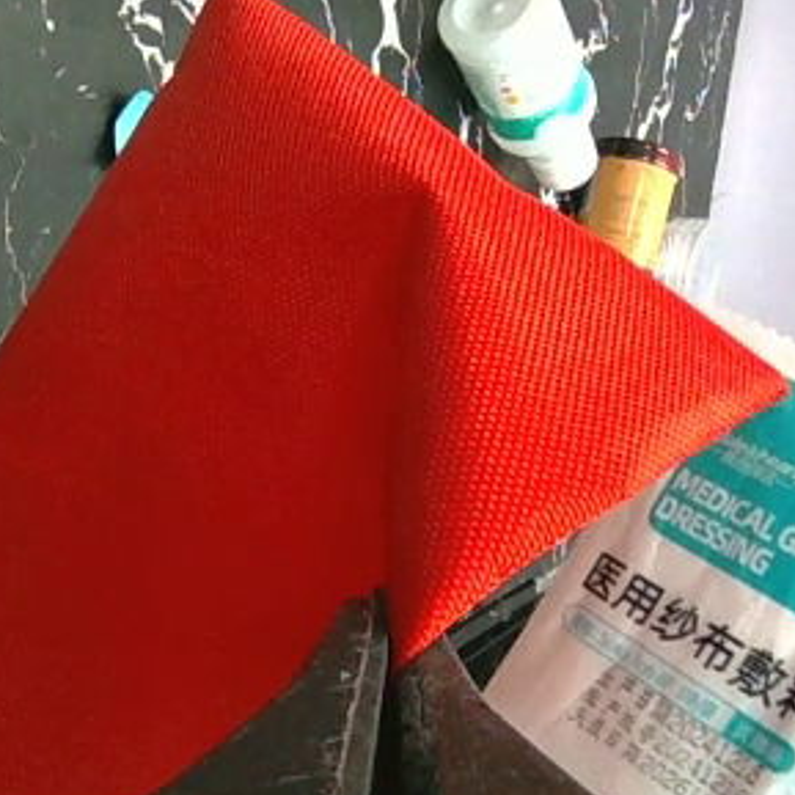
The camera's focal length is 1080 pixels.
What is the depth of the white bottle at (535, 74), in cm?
41.1
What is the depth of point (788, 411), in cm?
16.0
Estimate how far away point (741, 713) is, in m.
0.157
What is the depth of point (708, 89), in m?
0.673
